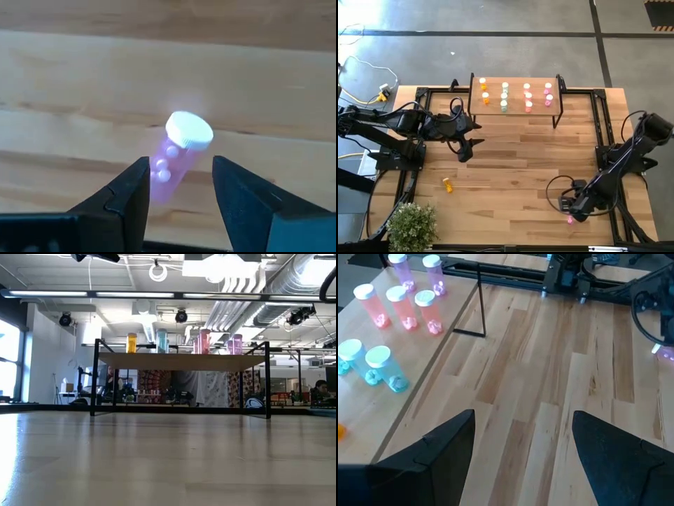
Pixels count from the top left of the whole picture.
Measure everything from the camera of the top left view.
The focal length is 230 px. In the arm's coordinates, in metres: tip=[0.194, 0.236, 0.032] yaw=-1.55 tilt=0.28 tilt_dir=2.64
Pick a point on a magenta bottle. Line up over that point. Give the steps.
Magenta bottle: at (176, 157)
Where the gripper would land: (189, 124)
Offset right in the image ≈ -0.007 m
Offset up in the image ≈ -0.026 m
Image right, in the arm's axes = (cos(yaw), sin(yaw)) = (cos(-1.55), sin(-1.55)) = (0.021, -1.000)
Image up, in the arm's axes = (-sin(yaw), cos(yaw)) = (1.000, 0.021)
Move = offset right × image right + offset up × image up = -0.007 × (0.021, -1.000) + (-0.026) × (1.000, 0.021) = (-0.026, 0.006) m
Goal = tip + move = (0.194, 0.236) + (-0.026, 0.006) = (0.168, 0.242) m
Length of the move = √((-0.026)² + 0.006²) = 0.027 m
Lined up to begin with (within 0.02 m)? 0.027 ≥ 0.02, so no
